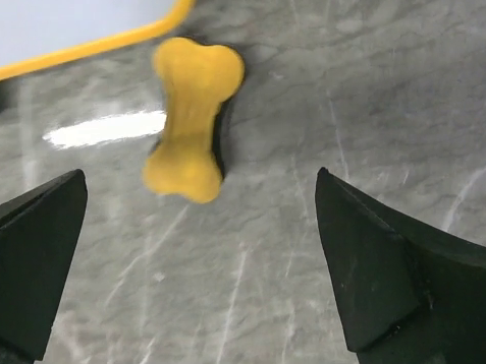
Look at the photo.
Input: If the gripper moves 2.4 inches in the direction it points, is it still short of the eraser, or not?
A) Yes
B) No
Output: B)
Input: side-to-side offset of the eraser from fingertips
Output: 0.2 inches to the left
